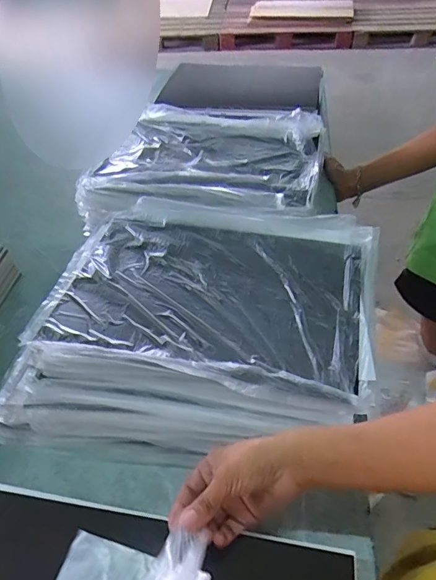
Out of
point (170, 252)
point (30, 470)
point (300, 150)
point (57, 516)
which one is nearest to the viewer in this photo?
point (57, 516)

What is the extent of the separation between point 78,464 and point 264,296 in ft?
0.95

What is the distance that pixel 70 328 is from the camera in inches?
20.56

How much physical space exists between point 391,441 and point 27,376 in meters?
0.40

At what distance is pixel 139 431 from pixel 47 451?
10.8 centimetres

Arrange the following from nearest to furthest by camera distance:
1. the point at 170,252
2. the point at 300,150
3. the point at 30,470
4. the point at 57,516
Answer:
the point at 57,516
the point at 30,470
the point at 170,252
the point at 300,150

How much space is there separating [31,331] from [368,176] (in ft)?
2.12

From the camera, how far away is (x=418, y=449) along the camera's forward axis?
1.127 feet

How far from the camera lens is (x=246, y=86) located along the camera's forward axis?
4.225 feet

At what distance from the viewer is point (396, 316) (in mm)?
1067

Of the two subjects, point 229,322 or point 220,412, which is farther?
point 229,322

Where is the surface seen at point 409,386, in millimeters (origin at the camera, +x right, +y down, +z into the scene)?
(422, 212, 939)

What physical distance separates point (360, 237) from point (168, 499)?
419 millimetres

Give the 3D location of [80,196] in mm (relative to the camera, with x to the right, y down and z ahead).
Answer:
(-235, -160, 730)

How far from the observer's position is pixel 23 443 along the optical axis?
484 mm

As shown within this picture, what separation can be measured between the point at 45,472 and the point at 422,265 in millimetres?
666

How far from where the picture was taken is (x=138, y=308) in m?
0.54

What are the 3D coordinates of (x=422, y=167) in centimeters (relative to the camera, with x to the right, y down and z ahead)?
(36.9, -22.2, 76.9)

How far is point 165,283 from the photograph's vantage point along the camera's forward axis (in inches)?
22.27

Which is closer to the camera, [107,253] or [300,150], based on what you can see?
[107,253]

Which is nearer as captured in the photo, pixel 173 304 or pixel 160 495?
pixel 160 495

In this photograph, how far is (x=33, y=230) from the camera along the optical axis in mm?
764

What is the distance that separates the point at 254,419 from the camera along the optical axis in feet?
1.45
